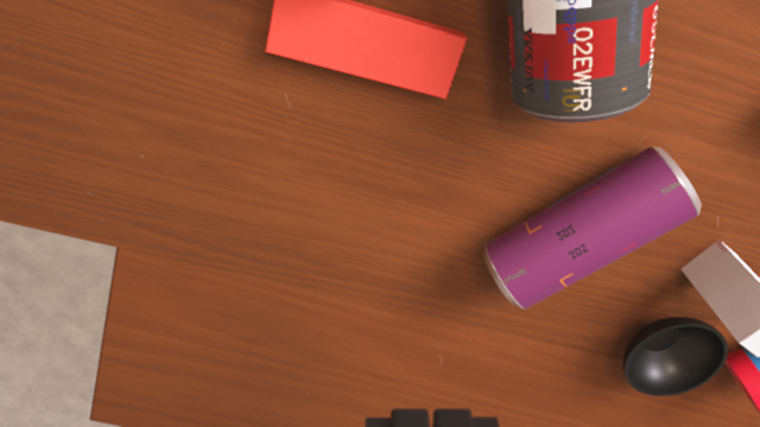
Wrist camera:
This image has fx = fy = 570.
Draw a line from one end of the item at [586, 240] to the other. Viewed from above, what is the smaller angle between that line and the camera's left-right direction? ~37 degrees.
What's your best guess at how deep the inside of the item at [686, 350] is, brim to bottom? ~2.7 cm.
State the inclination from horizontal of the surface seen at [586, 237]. ~30 degrees.
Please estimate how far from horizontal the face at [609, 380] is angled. ~0 degrees.
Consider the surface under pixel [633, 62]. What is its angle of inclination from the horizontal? ~26 degrees.
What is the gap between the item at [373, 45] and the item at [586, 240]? ~10.5 cm.
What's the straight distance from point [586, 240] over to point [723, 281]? ~12.4 cm.
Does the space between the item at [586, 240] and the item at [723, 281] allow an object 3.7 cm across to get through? Yep.
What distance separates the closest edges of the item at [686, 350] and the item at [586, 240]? ~8.9 cm.
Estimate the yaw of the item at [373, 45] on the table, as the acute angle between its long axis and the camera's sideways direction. ~15 degrees.
